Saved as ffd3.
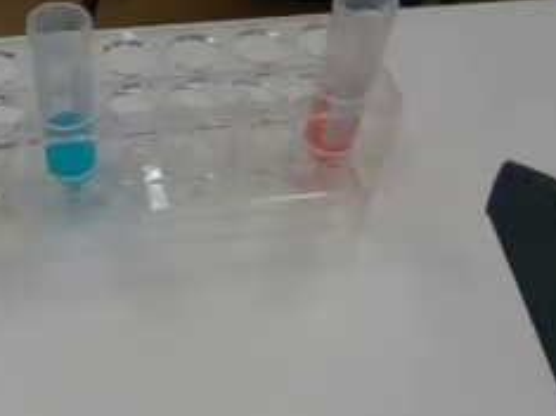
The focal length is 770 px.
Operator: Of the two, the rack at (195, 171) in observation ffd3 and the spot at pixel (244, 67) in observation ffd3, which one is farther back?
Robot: The spot at pixel (244, 67) in observation ffd3
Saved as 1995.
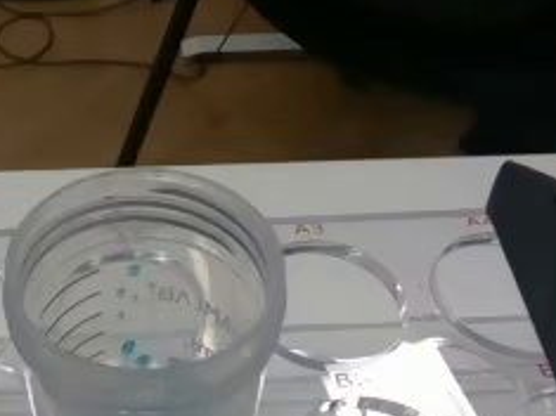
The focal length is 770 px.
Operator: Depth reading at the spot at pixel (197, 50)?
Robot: Approx. 160.3 cm
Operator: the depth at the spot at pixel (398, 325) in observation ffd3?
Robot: Approx. 40.9 cm
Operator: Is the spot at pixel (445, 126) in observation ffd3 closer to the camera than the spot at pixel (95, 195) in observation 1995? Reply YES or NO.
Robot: NO
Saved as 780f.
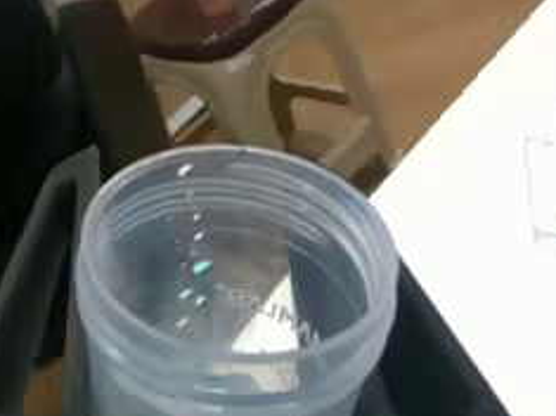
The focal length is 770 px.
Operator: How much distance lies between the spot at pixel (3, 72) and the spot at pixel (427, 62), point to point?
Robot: Approx. 133.0 cm
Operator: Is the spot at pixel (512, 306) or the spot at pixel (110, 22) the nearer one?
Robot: The spot at pixel (512, 306)
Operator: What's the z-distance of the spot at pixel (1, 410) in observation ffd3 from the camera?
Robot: Approx. 34.0 cm
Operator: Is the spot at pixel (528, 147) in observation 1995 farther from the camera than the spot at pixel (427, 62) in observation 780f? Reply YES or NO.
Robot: NO
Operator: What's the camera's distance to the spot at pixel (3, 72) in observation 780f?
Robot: Approx. 69.0 cm
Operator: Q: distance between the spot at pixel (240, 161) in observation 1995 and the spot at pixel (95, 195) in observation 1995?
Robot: Approx. 129.4 cm
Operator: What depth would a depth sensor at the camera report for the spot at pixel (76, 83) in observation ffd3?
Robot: Approx. 35.8 cm
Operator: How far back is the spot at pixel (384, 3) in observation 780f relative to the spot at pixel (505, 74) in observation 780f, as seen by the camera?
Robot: Approx. 158.1 cm
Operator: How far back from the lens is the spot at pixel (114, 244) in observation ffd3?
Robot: Approx. 41.1 cm
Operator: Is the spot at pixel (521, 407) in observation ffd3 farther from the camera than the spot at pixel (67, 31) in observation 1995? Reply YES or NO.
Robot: NO
